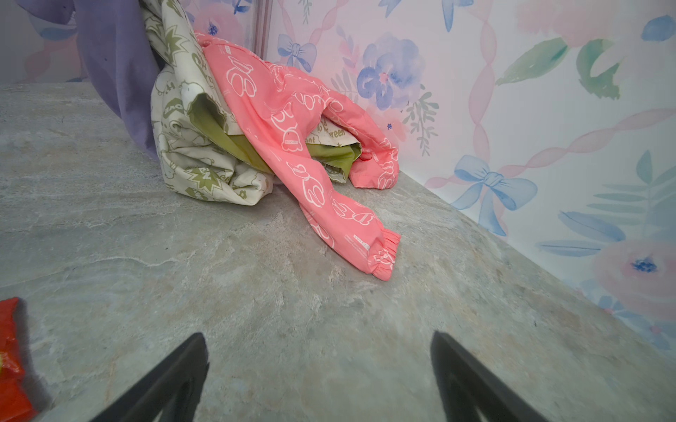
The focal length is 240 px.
I want to know how far the spot at (408, 295) is from the spot at (163, 309). (in inches) Leave out the unit.
10.9

How far off is the spot at (408, 295) from whoever took this picture? (in inches) Leave out the unit.
12.2

The spot at (216, 272) — depth? (in inches) Leave out the unit.
10.1

What's the z-distance of the spot at (499, 246) from the camera? (in inches) Leave out the unit.
17.9

